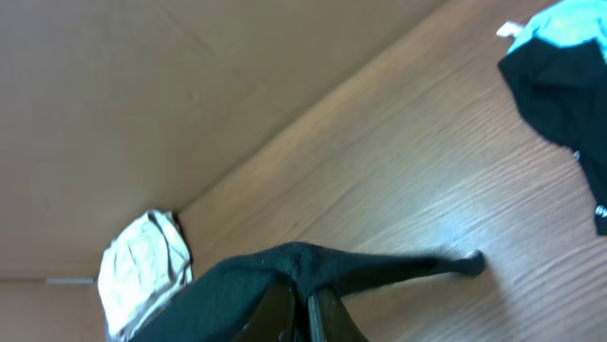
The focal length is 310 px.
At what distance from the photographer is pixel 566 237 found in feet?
1.42

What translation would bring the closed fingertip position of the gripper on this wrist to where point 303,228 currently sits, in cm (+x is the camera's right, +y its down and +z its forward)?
(0.5, 9.4, 58.2)

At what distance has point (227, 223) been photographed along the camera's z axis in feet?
2.66

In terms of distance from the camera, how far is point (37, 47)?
0.47 metres

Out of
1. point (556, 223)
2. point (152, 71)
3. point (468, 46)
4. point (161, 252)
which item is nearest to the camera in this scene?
point (556, 223)

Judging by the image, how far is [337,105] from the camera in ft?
2.47

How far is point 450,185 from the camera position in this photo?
21.38 inches

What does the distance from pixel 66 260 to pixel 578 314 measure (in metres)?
1.18

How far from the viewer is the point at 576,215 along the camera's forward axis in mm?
436

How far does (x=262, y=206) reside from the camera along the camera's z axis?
76.6 cm

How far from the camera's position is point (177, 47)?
56.1cm

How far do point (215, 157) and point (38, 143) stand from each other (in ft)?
1.20

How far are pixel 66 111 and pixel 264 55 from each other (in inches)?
15.41

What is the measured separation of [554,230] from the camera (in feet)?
1.45

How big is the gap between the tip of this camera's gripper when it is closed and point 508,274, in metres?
0.49

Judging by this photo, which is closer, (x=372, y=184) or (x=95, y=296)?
(x=372, y=184)

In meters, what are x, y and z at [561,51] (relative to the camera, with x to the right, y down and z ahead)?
(0.419, -0.190, 0.491)

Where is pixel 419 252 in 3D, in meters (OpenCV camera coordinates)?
(0.205, 0.142, 0.530)

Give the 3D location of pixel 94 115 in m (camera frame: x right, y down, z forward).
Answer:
(-0.405, -0.106, 0.598)

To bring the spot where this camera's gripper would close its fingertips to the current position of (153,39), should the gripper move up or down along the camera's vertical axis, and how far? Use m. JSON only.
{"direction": "up", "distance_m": 0.263}

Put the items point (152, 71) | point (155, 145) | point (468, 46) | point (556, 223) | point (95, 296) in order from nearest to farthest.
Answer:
point (556, 223), point (152, 71), point (468, 46), point (155, 145), point (95, 296)

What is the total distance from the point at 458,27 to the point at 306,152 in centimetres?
42.8

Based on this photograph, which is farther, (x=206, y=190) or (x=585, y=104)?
(x=206, y=190)

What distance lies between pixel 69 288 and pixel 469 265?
1.18 meters

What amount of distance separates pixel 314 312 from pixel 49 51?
0.62 metres

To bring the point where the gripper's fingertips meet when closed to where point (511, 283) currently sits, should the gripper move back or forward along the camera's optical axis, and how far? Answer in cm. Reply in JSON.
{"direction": "forward", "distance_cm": 35.2}
